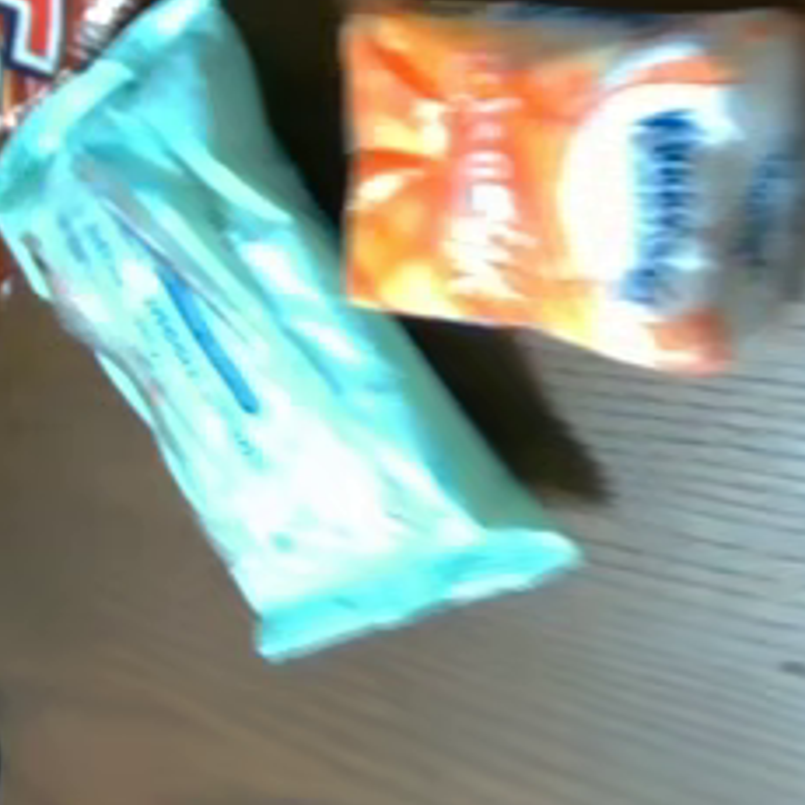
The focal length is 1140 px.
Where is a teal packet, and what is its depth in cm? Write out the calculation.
Location: (376, 523)
Endpoints: (89, 70), (426, 614)
Size in pixels = √((426 − 89)² + (614 − 70)²) = 640 px
Real size ≈ 12.2 cm
Depth = focal length × real size ÷ size in pixels = 1140 × 12.2 ÷ 640 = 21.7 cm
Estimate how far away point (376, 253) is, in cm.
18.9
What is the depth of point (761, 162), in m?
0.164
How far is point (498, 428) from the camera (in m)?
0.230
